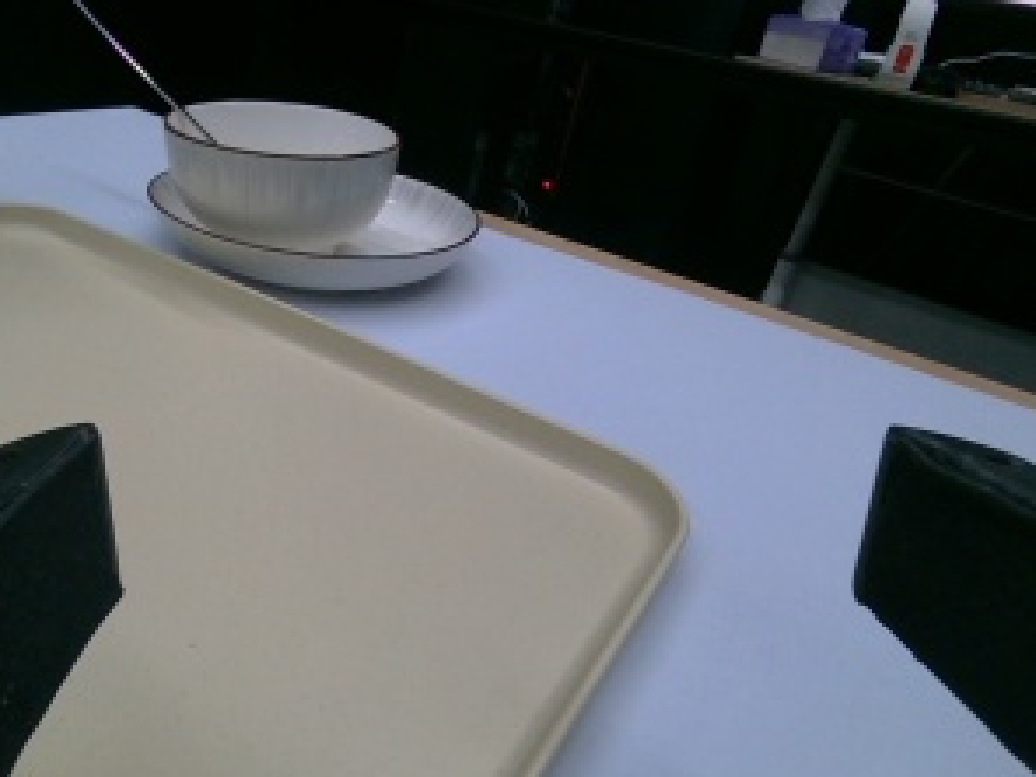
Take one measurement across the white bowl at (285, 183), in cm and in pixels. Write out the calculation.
Real size ≈ 10.4 cm
Edge pixels: (173, 175), (393, 175)
Apparent size = 393 - 173 = 220 px
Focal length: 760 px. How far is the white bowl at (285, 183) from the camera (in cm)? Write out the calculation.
Depth = focal length · real size / apparent size = 760 · 10.4 / 220 = 35.9 cm
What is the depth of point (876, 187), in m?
1.568
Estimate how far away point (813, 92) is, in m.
1.103
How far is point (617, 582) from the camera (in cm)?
22.5
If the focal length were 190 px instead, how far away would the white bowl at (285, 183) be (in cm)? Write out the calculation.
Depth = focal length · real size / apparent size = 190 · 10.4 / 220 = 9.0 cm
